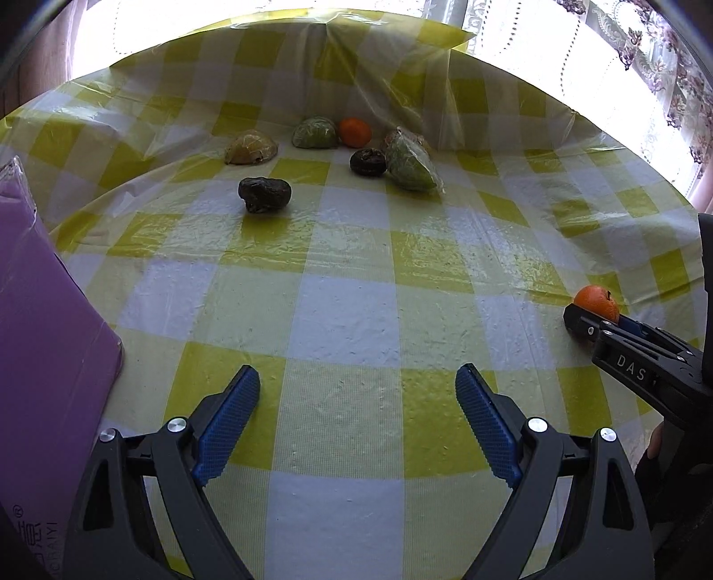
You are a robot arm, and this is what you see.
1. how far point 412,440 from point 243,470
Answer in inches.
About 3.1 in.
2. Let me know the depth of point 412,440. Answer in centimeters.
About 11.3 cm.
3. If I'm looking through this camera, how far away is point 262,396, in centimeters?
About 11.6 cm.
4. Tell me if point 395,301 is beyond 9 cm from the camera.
Yes.
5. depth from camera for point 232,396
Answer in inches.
About 3.5 in.
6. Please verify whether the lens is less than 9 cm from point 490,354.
No.
